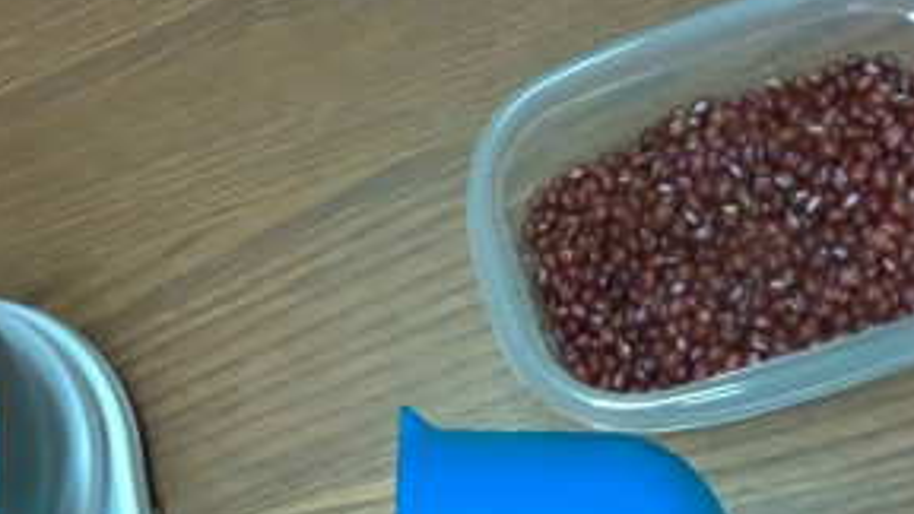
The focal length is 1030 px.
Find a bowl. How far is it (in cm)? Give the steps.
Pixel: (791, 26)
Endpoints: (698, 11), (824, 390)
Span in the image = √((824 − 698)² + (390 − 11)²) = 399 px
Actual span ≈ 12.0 cm
Distance from the camera = focal length × actual span / span in the image = 1030 × 12.0 / 399 = 31.0 cm
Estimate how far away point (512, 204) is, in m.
0.335
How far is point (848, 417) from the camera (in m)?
0.346
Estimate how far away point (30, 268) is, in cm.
43.0
